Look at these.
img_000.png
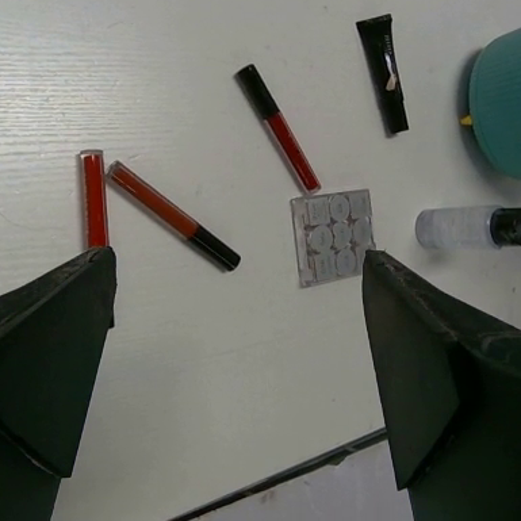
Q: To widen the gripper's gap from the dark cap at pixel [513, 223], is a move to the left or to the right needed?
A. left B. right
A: A.
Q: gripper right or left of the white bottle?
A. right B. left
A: B.
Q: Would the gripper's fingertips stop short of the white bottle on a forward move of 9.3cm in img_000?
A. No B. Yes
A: B.
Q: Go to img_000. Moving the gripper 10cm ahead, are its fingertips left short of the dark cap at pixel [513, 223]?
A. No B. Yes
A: B.
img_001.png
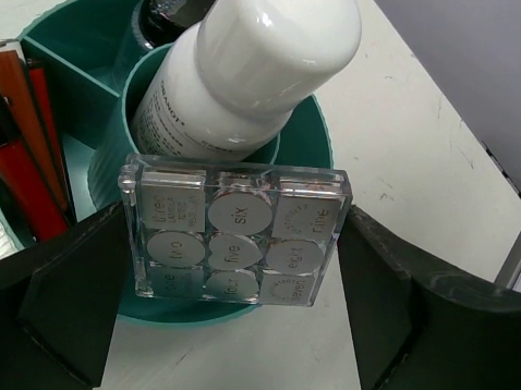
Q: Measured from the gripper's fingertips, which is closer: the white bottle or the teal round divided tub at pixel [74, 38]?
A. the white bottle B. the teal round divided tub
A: A.
